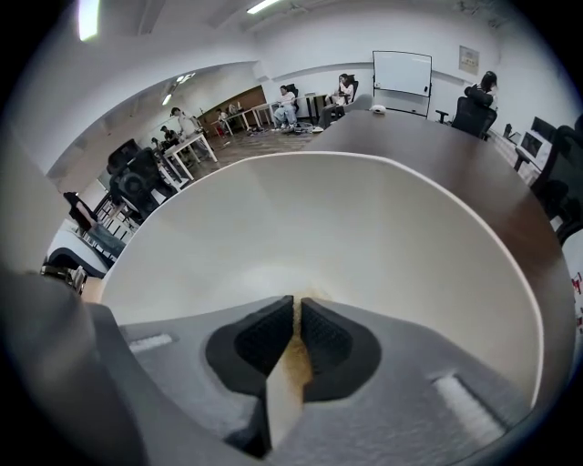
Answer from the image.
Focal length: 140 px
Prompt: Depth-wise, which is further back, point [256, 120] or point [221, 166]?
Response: The farther one is point [256, 120].

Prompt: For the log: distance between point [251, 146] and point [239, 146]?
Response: About 1.8 ft, straight-line.

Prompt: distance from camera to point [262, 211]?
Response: The camera is 0.5 ft from point [262, 211].

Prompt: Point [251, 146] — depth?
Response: Roughly 9.8 ft.

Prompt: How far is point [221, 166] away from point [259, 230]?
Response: ~10.6 ft

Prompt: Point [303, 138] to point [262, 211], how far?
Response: It comes to 10.0 ft.

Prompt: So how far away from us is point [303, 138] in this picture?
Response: The camera is 8.3 ft from point [303, 138].

